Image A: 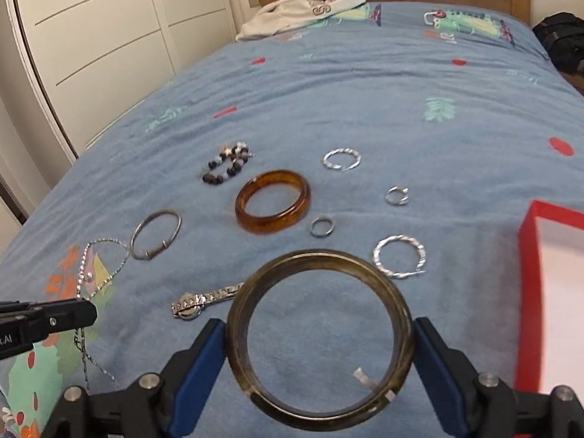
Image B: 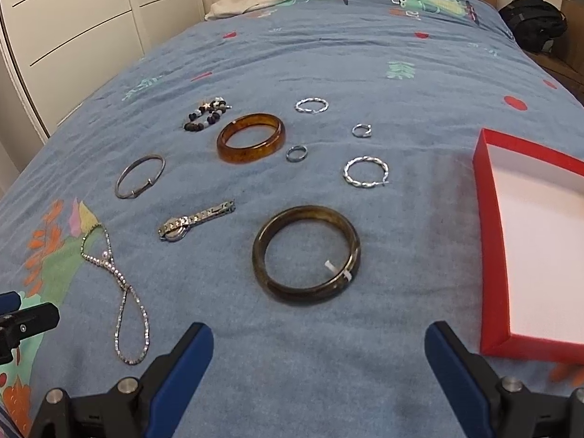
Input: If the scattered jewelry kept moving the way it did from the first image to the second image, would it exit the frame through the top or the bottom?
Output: the top
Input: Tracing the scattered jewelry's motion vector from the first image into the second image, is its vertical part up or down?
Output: up
